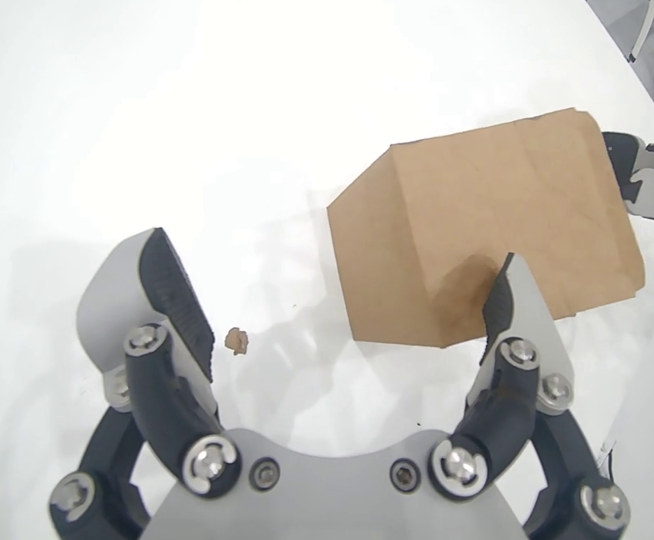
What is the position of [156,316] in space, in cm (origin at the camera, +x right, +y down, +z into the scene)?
(-4.4, 1.2, 8.8)

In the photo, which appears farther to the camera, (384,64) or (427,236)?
(384,64)

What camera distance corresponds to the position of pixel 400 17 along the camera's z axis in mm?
250

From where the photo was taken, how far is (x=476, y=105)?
10.36 inches

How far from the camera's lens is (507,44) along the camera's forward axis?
29.3cm

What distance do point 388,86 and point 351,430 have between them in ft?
0.749

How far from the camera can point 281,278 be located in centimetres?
18.6

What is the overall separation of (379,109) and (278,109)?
0.075 meters

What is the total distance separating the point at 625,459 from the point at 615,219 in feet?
5.169

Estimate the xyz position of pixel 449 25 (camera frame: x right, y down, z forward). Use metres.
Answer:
(0.108, -0.215, 0.269)

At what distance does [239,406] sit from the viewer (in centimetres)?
16.9

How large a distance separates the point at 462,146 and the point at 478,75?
20.4 cm

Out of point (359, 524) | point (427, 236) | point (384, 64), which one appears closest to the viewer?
point (359, 524)

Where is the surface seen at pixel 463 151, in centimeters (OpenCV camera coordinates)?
(5.3, -4.6, 12.6)

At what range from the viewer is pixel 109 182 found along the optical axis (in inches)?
6.33

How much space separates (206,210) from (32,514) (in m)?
0.147

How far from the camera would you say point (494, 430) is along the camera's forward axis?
7.1cm

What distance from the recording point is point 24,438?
0.137 meters

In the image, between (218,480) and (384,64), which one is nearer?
(218,480)

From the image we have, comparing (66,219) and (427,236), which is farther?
(66,219)

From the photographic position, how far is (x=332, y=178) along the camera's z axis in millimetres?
206

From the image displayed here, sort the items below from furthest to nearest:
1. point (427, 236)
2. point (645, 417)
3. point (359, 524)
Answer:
1. point (645, 417)
2. point (427, 236)
3. point (359, 524)

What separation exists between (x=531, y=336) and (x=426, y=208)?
0.186 ft
